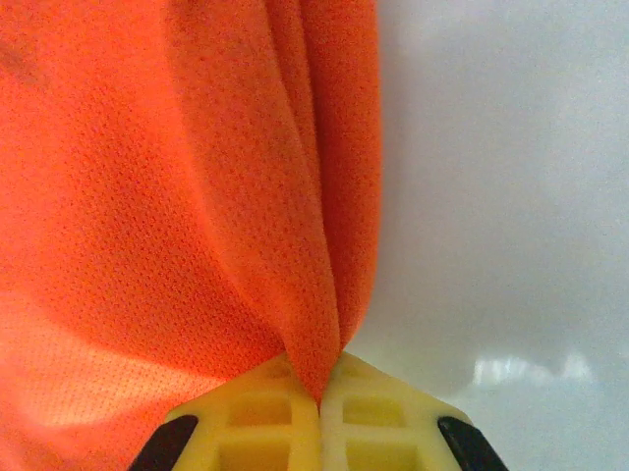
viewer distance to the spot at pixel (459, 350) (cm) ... 9
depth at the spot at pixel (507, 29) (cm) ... 6
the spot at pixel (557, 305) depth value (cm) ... 7
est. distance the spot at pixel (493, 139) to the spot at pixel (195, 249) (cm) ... 7
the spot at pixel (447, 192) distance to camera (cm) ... 8
